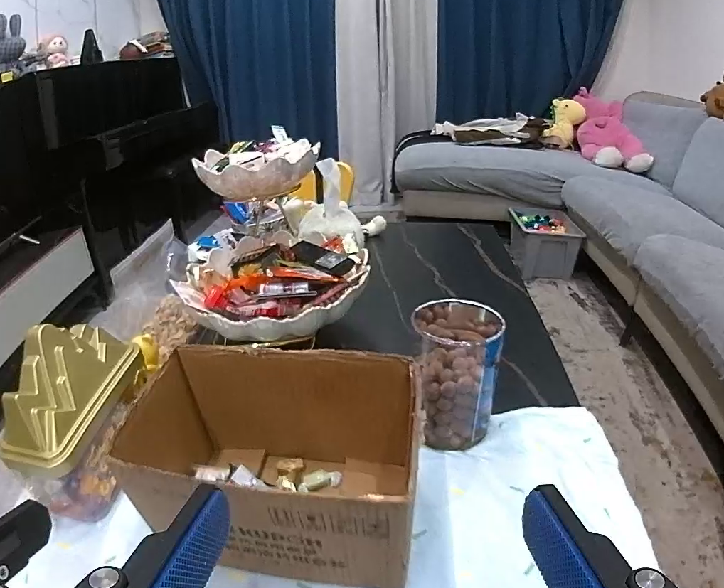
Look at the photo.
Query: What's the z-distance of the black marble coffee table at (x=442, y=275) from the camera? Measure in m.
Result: 0.858
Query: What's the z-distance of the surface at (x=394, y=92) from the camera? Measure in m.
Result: 2.456
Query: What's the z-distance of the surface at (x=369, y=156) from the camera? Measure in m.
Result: 2.579
